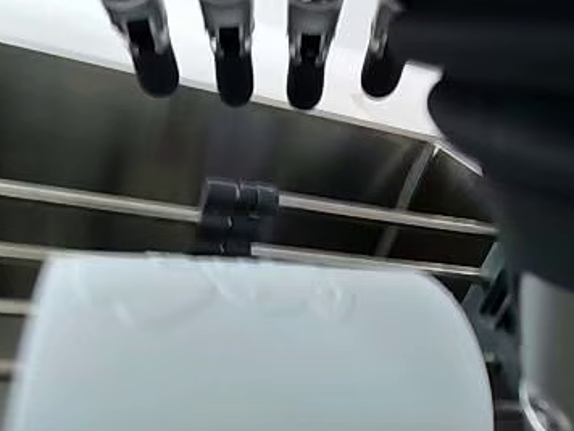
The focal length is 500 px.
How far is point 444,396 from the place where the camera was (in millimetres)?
95

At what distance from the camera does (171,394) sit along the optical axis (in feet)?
0.245

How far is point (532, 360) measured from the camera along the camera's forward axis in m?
0.076

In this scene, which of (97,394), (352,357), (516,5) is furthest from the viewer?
(352,357)

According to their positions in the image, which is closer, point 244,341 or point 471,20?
point 471,20

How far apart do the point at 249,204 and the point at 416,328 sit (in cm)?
11.1

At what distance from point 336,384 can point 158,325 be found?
3.2cm

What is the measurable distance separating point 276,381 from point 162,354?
0.75 inches

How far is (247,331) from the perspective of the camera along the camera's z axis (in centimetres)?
8.5

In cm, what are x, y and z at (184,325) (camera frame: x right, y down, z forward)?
(-1.6, 1.7, 8.2)

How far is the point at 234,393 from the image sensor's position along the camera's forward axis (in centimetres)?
7.9

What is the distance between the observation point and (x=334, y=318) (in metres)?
0.095

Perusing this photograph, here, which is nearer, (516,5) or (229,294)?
(516,5)

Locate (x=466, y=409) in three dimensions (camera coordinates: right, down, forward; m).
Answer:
(0.034, 0.036, 0.096)

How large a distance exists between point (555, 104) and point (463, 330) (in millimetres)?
62

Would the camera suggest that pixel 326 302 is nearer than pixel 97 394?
No

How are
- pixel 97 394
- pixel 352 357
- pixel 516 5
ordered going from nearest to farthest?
1. pixel 516 5
2. pixel 97 394
3. pixel 352 357

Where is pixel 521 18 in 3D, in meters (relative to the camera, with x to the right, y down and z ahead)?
(0.024, -0.020, 0.049)

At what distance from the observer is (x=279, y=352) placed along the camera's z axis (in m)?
0.086

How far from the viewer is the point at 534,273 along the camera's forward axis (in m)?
0.066

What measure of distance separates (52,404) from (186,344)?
0.019 metres

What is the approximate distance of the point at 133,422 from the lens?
7.1cm
